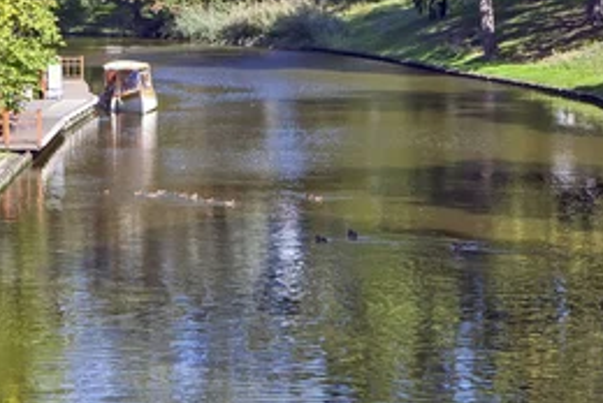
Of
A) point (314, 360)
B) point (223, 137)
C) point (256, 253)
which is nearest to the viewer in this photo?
point (314, 360)

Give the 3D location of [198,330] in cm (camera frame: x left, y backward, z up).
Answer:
(185, -3388, -230)

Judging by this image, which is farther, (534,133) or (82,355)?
(534,133)

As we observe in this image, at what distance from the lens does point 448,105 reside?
263 ft

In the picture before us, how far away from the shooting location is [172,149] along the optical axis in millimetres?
62986

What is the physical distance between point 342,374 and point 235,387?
2.00 m

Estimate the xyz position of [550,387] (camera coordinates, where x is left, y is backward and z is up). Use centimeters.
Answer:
(-388, -2971, -290)

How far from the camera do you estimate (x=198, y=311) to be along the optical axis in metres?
35.6

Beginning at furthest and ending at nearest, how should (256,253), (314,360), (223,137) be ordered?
(223,137) → (256,253) → (314,360)

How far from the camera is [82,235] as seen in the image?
44817 millimetres

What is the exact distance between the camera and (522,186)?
177ft

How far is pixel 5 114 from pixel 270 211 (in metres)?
15.5

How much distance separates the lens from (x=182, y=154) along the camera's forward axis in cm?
6160

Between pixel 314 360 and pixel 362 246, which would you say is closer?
pixel 314 360

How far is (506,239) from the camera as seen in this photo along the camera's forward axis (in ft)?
146

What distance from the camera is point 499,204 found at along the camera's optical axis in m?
50.3

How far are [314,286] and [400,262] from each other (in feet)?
11.2

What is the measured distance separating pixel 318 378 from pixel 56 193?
2355cm

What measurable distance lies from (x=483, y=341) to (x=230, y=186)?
21365 mm

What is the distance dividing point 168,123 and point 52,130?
22.2 feet

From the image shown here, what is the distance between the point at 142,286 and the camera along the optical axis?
38159 mm

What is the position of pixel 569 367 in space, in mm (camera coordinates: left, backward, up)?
(-4370, -31177, -2705)
